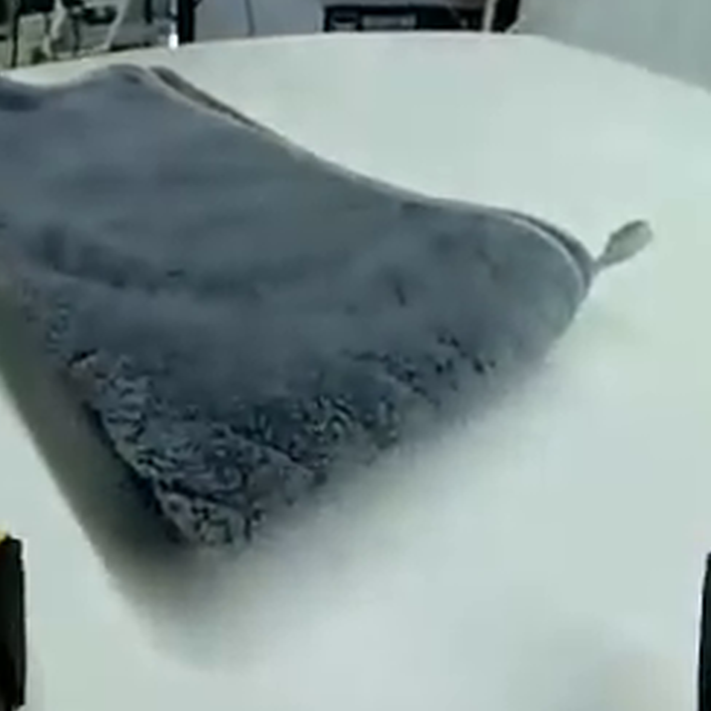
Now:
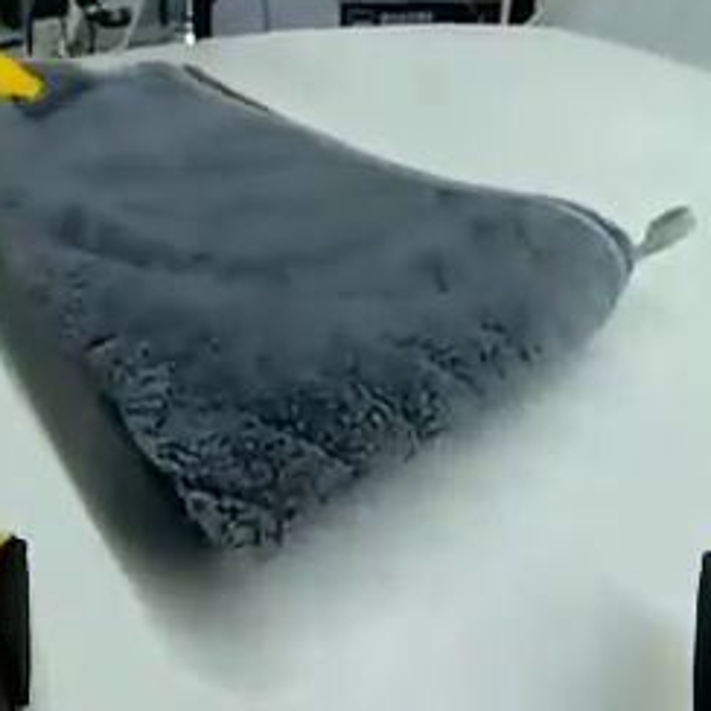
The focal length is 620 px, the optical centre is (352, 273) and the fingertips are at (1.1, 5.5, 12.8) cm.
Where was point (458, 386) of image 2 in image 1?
[415, 397]
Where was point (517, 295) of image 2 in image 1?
[473, 310]
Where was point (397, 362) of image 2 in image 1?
[357, 376]
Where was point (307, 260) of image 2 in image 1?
[275, 276]
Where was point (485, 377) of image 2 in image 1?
[439, 389]
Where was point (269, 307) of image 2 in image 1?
[240, 323]
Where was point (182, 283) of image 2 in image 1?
[159, 302]
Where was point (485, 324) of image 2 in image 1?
[441, 339]
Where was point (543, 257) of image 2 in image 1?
[500, 272]
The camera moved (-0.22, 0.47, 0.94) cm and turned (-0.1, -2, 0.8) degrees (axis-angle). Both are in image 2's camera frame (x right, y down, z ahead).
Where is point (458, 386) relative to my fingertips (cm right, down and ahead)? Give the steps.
In image 1: (415, 397)
Lens distortion: too large to triangulate
Depth by eye ≈ 13.9 cm
Right of the camera = (x − centre x) × depth ÷ focal length = (458 − 352) × 13.9 ÷ 620 = 2.4 cm
Down from the camera = (y − centre y) × depth ÷ focal length = (386 − 273) × 13.9 ÷ 620 = 2.5 cm
From the fingertips = (right, down, depth) − fingertips = (2.4, 2.5, 13.9) − (1.1, 5.5, 12.8) = (1.3, -3.0, 1.1) cm
Between the fingers? no
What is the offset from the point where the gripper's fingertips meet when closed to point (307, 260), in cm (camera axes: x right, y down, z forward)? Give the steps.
In image 1: (275, 276)
Lens distortion: small
Without the rotation = (275, 276) rotated by (0.1, 2, -0.8) degrees = (297, 276)
Shift in y = 276 − 260 = 16 px
Pixels from centre = 276 − 273 = 3 px
Depth = (focal length × move down − pixels from centre × move ahead) ÷ shift = (620 × 0.47 − 3 × 0.94) ÷ 16 = (291.4 − 2.82) ÷ 16 = 288.58 ÷ 16 = 18.0 cm
Right of the camera = (x − centre x) × depth ÷ focal length = (307 − 352) × 18.0 ÷ 620 = -1.3 cm
Down from the camera = (y − centre y) × depth ÷ focal length = (260 − 273) × 18.0 ÷ 620 = -0.4 cm
From the fingertips = (right, down, depth) − fingertips = (-1.3, -0.4, 18.0) − (1.1, 5.5, 12.8) = (-2.4, -5.9, 5.2) cm
Between the fingers? no
